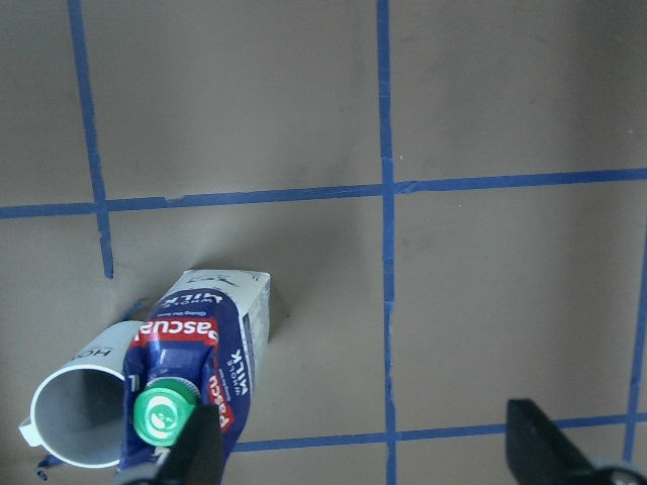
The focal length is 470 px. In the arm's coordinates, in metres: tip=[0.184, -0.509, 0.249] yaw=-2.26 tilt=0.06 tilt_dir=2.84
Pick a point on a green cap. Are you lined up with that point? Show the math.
Green cap: pixel (165, 406)
Spot straight below the gripper: (332, 264)
Error right in the picture ~ -0.090 m
Error up in the picture ~ -0.032 m
Picture right, in the arm's axes = (cos(yaw), sin(yaw)) = (cos(-2.26), sin(-2.26)) = (-0.636, -0.772)
Picture up, in the arm's axes = (-sin(yaw), cos(yaw)) = (0.772, -0.636)
Move = error right * picture right + error up * picture up = -0.090 * (-0.636, -0.772) + (-0.032) * (0.772, -0.636) = (0.033, 0.090) m
Target = tip + move = (0.184, -0.509) + (0.033, 0.090) = (0.217, -0.419) m
Distance to move = sqrt(0.033**2 + 0.090**2) = 0.096 m
Lined up (within 0.02 m)? 0.096 >= 0.02, so no
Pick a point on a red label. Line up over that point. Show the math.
Red label: pixel (174, 328)
Spot straight below the gripper: (332, 264)
Error right in the picture ~ -0.092 m
Error up in the picture ~ 0.000 m
Picture right, in the arm's axes = (cos(yaw), sin(yaw)) = (cos(-2.26), sin(-2.26)) = (-0.636, -0.772)
Picture up, in the arm's axes = (-sin(yaw), cos(yaw)) = (0.772, -0.636)
Move = error right * picture right + error up * picture up = -0.092 * (-0.636, -0.772) + 0.000 * (0.772, -0.636) = (0.059, 0.071) m
Target = tip + move = (0.184, -0.509) + (0.059, 0.071) = (0.243, -0.438) m
Distance to move = sqrt(0.059**2 + 0.071**2) = 0.092 m
Lined up before moving (within 0.02 m)? 0.092 >= 0.02, so no
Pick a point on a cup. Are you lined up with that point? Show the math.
Cup: pixel (75, 419)
Spot straight below the gripper: (332, 264)
Error right in the picture ~ -0.210 m
Error up in the picture ~ -0.111 m
Picture right, in the arm's axes = (cos(yaw), sin(yaw)) = (cos(-2.26), sin(-2.26)) = (-0.636, -0.772)
Picture up, in the arm's axes = (-sin(yaw), cos(yaw)) = (0.772, -0.636)
Move = error right * picture right + error up * picture up = -0.210 * (-0.636, -0.772) + (-0.111) * (0.772, -0.636) = (0.048, 0.233) m
Target = tip + move = (0.184, -0.509) + (0.048, 0.233) = (0.232, -0.276) m
Distance to move = sqrt(0.048**2 + 0.233**2) = 0.238 m
Lined up (within 0.02 m)? 0.238 >= 0.02, so no
